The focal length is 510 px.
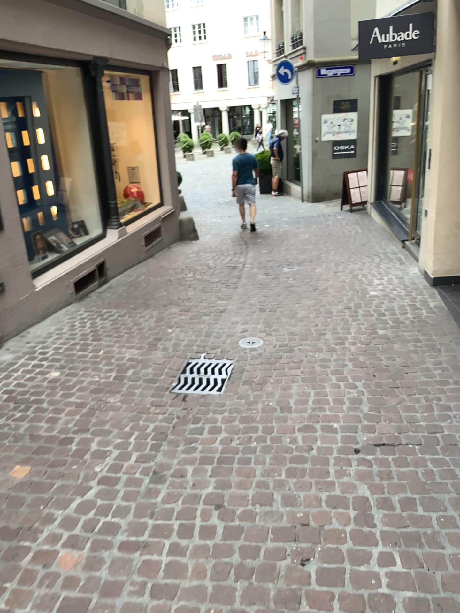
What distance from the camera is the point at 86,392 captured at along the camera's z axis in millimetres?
3527

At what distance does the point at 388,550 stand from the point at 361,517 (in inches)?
8.0

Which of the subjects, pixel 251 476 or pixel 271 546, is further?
pixel 251 476

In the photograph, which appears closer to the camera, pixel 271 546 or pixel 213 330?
pixel 271 546

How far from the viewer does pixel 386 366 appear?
364 cm

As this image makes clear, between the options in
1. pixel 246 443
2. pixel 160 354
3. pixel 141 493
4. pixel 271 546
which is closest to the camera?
pixel 271 546

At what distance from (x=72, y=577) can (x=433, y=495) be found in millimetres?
1576

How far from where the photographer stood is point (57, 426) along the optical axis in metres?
3.10

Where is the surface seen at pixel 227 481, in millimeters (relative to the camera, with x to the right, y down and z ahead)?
(-7, 893, 2529)

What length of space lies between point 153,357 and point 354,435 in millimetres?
1855

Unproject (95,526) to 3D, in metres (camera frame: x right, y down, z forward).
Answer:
(-0.59, 1.01, 2.28)

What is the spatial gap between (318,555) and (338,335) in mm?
2425

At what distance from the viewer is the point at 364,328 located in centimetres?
439

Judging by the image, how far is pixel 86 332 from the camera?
4590 millimetres

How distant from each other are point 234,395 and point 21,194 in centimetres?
275

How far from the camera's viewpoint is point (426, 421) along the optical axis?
2896 millimetres

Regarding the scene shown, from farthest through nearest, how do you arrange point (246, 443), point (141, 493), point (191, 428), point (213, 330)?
1. point (213, 330)
2. point (191, 428)
3. point (246, 443)
4. point (141, 493)

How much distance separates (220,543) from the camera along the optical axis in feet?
7.01

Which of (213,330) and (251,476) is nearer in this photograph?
(251,476)

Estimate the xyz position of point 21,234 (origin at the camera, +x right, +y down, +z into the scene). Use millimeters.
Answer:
(-1859, -584, 4609)

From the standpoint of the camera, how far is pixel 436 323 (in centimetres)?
437

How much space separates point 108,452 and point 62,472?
0.85 ft

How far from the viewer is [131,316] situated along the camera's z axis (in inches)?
197
